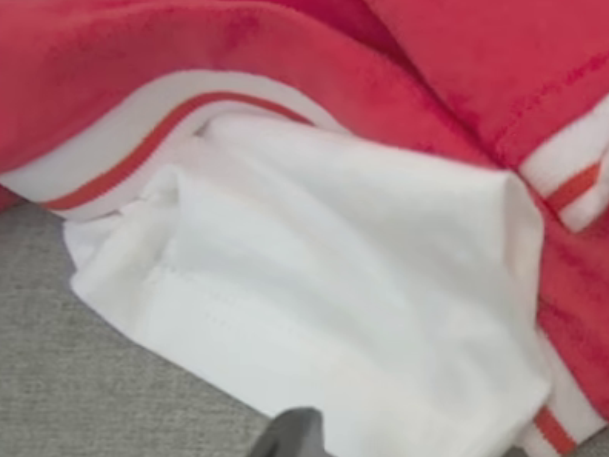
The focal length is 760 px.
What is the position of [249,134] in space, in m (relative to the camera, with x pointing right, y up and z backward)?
(-0.010, 0.018, -0.169)

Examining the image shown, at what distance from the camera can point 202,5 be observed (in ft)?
0.54

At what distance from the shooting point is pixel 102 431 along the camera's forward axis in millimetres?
166

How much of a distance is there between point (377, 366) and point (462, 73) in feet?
0.18

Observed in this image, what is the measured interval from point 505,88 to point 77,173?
0.314 feet

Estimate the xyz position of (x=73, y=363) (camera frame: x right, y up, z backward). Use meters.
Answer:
(-0.049, -0.030, -0.178)

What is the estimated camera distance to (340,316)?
15.4 cm

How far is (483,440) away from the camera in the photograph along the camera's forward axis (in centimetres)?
12.6

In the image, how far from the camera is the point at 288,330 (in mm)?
159

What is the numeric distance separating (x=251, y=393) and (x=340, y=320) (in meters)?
0.02

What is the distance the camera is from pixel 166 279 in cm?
17.7

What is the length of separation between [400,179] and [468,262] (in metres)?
0.02

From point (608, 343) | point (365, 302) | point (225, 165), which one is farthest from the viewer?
point (225, 165)

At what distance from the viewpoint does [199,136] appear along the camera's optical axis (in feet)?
0.58

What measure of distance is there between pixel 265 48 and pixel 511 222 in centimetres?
6.3

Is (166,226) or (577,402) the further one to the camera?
(166,226)

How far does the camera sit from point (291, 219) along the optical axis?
162mm

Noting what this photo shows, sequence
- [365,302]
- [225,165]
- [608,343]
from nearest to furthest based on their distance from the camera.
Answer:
[608,343] → [365,302] → [225,165]

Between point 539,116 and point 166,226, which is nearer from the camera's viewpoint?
point 539,116

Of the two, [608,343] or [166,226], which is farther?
[166,226]

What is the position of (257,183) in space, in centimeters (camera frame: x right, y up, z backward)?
(-0.9, 0.9, -16.7)

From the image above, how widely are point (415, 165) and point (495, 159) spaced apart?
1.5cm

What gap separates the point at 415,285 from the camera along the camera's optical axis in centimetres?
14.4
